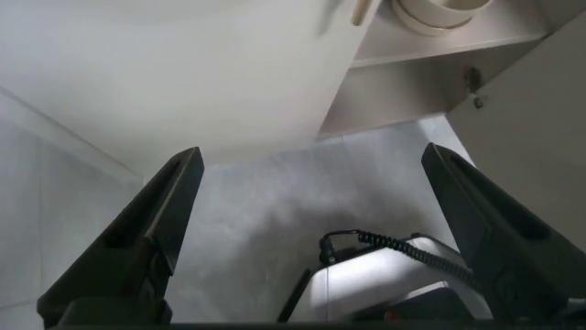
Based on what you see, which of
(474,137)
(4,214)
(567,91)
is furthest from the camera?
(474,137)

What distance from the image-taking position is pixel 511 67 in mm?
531

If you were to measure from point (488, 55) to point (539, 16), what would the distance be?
0.341 ft

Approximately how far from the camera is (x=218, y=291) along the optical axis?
0.701m

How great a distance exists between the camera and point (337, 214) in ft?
2.525

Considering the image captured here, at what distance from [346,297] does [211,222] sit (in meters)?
0.370

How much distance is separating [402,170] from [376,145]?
99 mm

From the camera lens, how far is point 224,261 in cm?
71.3

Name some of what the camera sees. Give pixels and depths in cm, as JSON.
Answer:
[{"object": "grey floor", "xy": [274, 228], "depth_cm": 74.2}]

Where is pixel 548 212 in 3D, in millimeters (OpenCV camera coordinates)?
(501, 85, 580)

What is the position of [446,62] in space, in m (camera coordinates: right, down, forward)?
(0.357, -0.247, 0.690)

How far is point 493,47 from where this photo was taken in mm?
554

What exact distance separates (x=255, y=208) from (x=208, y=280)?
0.201 m

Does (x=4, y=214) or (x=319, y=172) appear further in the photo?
(x=319, y=172)

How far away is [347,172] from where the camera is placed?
2.611 ft

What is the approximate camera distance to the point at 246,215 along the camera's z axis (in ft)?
2.426

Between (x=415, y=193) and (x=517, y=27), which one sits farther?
(x=415, y=193)

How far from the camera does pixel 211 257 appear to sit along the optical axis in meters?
0.710
